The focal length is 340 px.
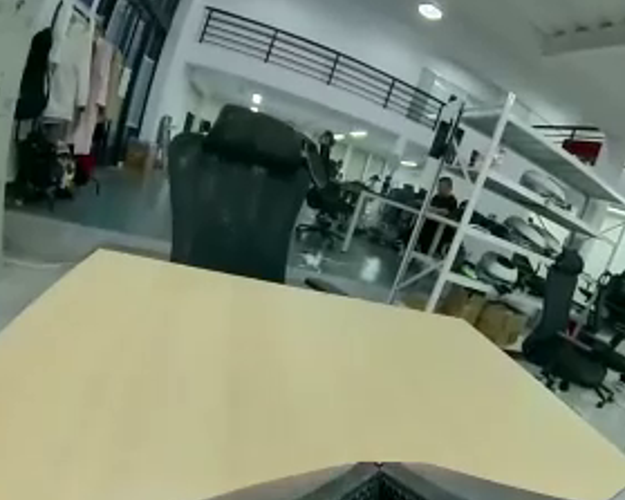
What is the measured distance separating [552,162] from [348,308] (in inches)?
102.44

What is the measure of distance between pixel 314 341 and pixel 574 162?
2679mm

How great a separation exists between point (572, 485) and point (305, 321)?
0.548m

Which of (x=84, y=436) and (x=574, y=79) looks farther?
(x=574, y=79)

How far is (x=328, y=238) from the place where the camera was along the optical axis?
4083 millimetres

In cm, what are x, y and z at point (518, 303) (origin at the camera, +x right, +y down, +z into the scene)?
(177.5, 43.5, 256.3)

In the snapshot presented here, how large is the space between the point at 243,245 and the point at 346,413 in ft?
2.794

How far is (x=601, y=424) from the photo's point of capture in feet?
5.041

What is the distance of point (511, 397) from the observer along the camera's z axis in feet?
1.809

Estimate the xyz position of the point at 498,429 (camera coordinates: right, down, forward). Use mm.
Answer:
(295, 287, 444)

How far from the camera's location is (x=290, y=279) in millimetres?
2537

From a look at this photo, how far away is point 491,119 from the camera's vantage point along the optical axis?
2.200 metres

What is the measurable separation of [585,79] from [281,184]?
324.0 centimetres

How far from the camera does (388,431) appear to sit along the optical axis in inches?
15.62

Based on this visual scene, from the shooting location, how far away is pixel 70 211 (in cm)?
243.8

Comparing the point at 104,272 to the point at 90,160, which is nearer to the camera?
the point at 104,272

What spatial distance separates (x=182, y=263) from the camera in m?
1.099

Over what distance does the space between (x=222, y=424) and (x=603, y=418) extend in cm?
263.2

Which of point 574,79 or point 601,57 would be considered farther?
point 574,79

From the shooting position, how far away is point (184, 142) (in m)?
1.058

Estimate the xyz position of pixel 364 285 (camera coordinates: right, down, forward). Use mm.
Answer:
(432, 300, 2830)

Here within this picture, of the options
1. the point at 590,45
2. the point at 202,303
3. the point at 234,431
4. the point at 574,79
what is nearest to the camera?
the point at 234,431

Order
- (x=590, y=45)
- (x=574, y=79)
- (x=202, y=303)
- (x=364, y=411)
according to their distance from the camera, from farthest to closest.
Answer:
(x=574, y=79), (x=590, y=45), (x=202, y=303), (x=364, y=411)
